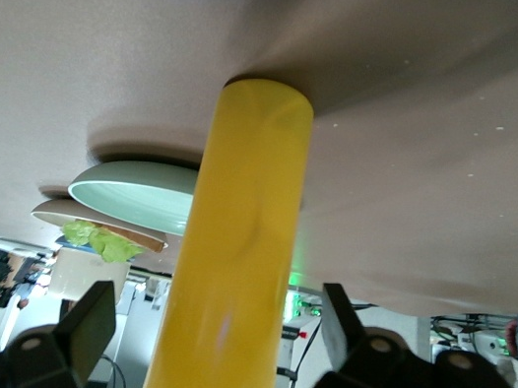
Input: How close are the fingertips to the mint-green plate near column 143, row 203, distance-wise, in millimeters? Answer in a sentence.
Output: From the end effector fingertips to the mint-green plate it is 269 millimetres.
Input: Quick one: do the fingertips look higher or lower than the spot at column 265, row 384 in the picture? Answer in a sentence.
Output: In the picture, the fingertips appear higher than the spot at column 265, row 384.
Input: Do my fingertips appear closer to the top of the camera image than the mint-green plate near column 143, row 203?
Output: No.
